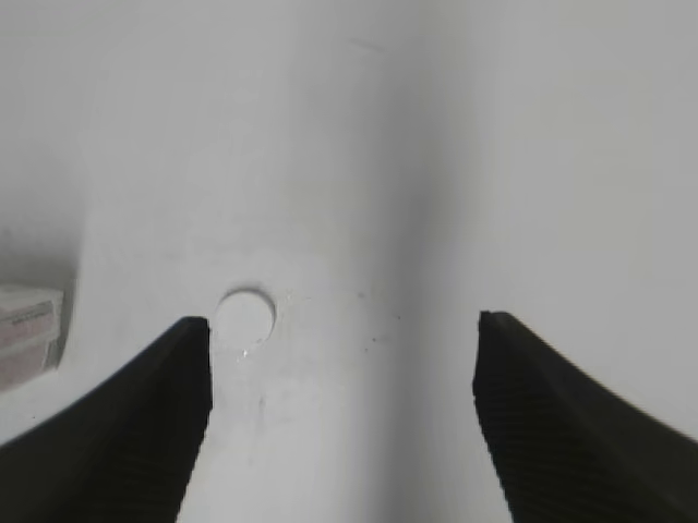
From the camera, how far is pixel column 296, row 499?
Approximately 14.2 inches.
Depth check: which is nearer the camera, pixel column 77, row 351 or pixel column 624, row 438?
Pixel column 624, row 438.
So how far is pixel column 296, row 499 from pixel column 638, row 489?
Approximately 13.4 inches.
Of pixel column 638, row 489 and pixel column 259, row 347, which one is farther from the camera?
Pixel column 259, row 347.
